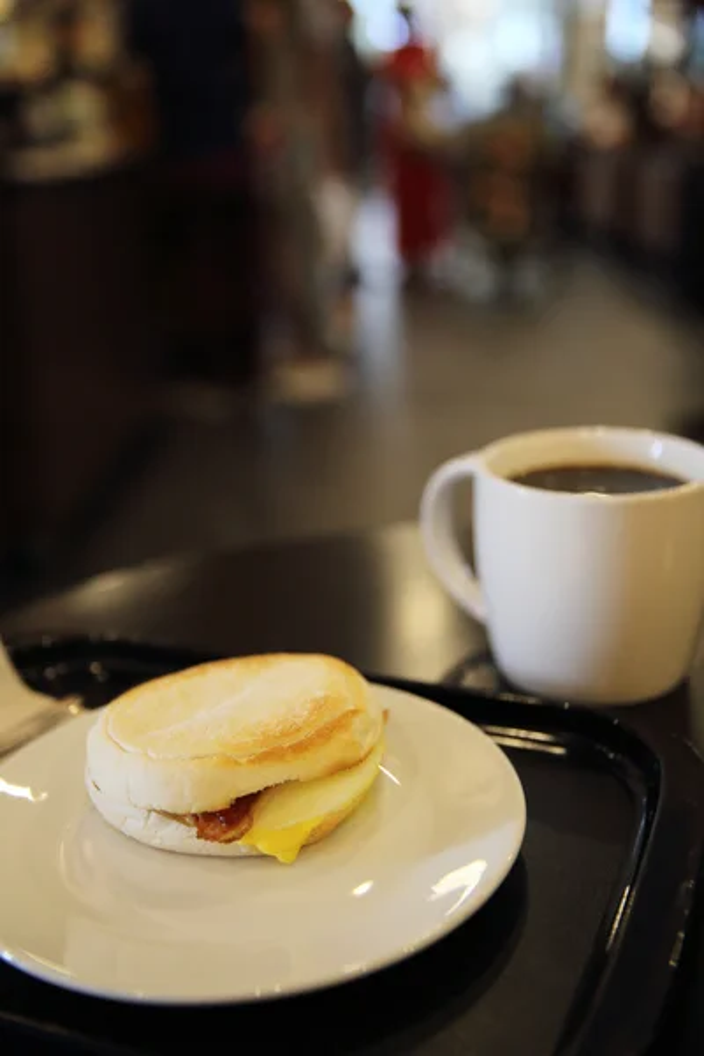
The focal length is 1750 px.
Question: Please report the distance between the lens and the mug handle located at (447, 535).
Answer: roughly 74.4 centimeters

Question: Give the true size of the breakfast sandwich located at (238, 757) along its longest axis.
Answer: roughly 9.7 centimeters

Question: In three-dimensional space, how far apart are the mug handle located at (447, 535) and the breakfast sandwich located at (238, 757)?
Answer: roughly 21.6 centimeters

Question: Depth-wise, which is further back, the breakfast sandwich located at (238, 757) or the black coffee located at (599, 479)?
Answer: the black coffee

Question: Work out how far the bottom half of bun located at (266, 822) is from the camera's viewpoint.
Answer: roughly 55.8 centimeters

